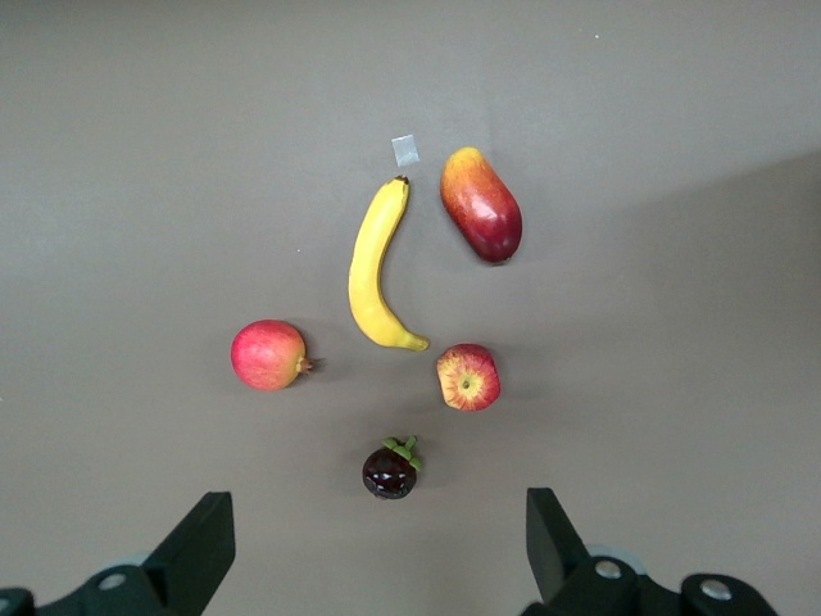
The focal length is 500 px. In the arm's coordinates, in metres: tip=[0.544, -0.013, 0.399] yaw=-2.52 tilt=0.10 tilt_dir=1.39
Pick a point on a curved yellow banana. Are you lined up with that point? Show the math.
Curved yellow banana: at (372, 313)
Where the gripper would land: (432, 310)
Gap right in the picture ≈ -0.063 m
Gap up in the picture ≈ 0.002 m
Picture right, in the arm's axes = (cos(yaw), sin(yaw)) = (cos(-2.52), sin(-2.52)) = (-0.813, -0.582)
Picture up, in the arm's axes = (-sin(yaw), cos(yaw)) = (0.582, -0.813)
Move = gap right * picture right + gap up * picture up = -0.063 * (-0.813, -0.582) + 0.002 * (0.582, -0.813) = (0.052, 0.035) m
Goal = tip + move = (0.544, -0.013) + (0.052, 0.035) = (0.596, 0.022) m
Length of the move = sqrt(0.052^2 + 0.035^2) = 0.063 m
Lined up (within 0.02 m)? 0.063 >= 0.02, so no
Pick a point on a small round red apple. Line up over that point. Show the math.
Small round red apple: at (466, 366)
Where the gripper would land: (432, 310)
Gap right in the picture ≈ 0.036 m
Gap up in the picture ≈ -0.049 m
Picture right, in the arm's axes = (cos(yaw), sin(yaw)) = (cos(-2.52), sin(-2.52)) = (-0.813, -0.582)
Picture up, in the arm's axes = (-sin(yaw), cos(yaw)) = (0.582, -0.813)
Move = gap right * picture right + gap up * picture up = 0.036 * (-0.813, -0.582) + (-0.049) * (0.582, -0.813) = (-0.058, 0.019) m
Goal = tip + move = (0.544, -0.013) + (-0.058, 0.019) = (0.486, 0.006) m
Length of the move = sqrt((-0.058)^2 + 0.019^2) = 0.061 m
Lined up to begin with (within 0.02 m)? 0.061 >= 0.02, so no
